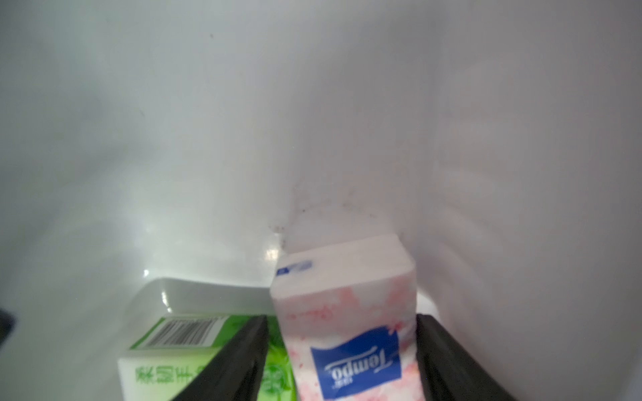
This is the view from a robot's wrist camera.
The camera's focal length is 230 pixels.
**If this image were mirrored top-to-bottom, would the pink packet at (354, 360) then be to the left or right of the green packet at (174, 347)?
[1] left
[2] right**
[2]

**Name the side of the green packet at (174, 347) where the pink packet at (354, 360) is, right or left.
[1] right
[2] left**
[1]

